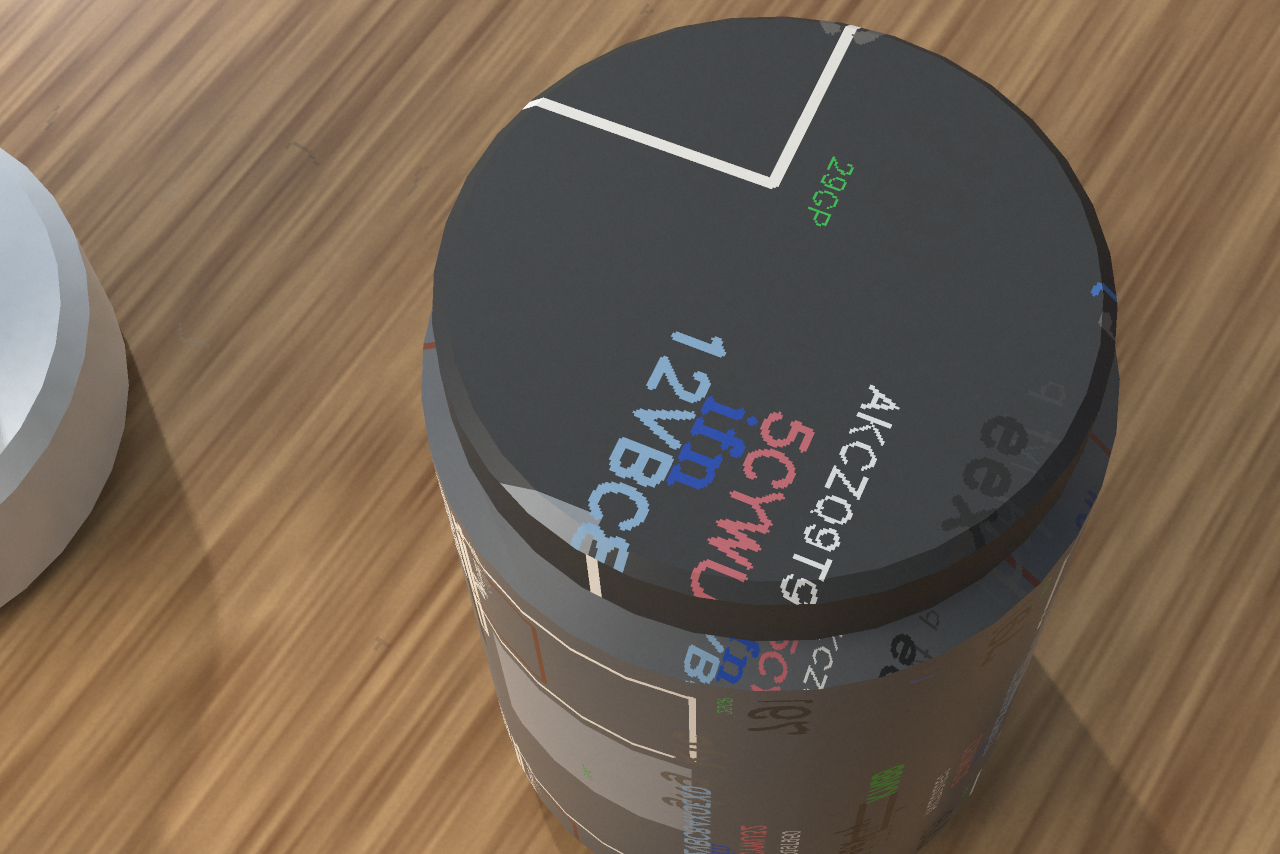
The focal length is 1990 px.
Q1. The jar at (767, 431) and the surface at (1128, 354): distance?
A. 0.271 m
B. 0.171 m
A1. B.

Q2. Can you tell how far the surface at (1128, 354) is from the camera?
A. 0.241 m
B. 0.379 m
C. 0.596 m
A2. B.

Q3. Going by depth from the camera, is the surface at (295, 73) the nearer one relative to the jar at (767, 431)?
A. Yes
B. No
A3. B.

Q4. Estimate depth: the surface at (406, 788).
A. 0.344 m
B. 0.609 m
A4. A.

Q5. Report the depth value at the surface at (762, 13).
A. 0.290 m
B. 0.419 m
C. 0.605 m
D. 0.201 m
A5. B.

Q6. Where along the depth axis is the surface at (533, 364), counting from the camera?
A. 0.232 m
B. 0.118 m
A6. A.

